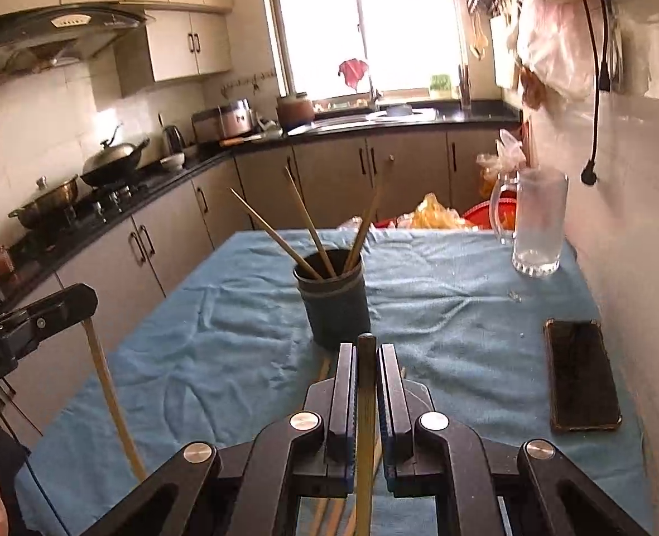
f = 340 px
Question: Estimate how far from the lens pixel column 236, row 160 is. (in feet) Digits only.
Answer: 5.7

Question: Is distance camera to pixel column 323, row 224 smaller than 10 feet? True or false?
Answer: True.

Question: is pixel column 91, row 188 nearer to camera compared to pixel column 495, row 479
True or false?
Answer: False.

Question: What's the as-the-crow-flies distance from pixel column 343, row 159 to pixel column 495, row 479, in feet? Digits only.
Answer: 5.3

Question: How far away does pixel column 432, row 103 sit from the point where this was shot, in feet? Digits only.
Answer: 5.7

Question: Need depth of pixel column 174, row 167 from the camera. (in feet) Digits only.
Answer: 5.1

Question: Is distance camera to pixel column 343, row 159 smaller than 3 feet? True or false?
Answer: False.

